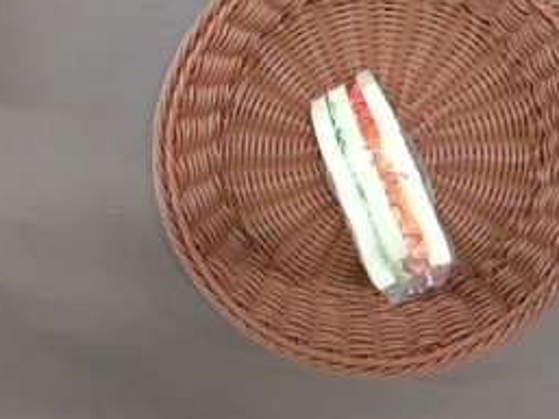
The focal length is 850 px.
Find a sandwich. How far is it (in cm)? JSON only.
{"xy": [373, 166], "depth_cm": 51.3}
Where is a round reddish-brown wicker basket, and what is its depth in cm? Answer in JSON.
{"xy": [483, 57], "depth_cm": 55.6}
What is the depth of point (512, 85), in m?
0.558
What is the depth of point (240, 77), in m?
0.575
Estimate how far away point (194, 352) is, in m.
0.638
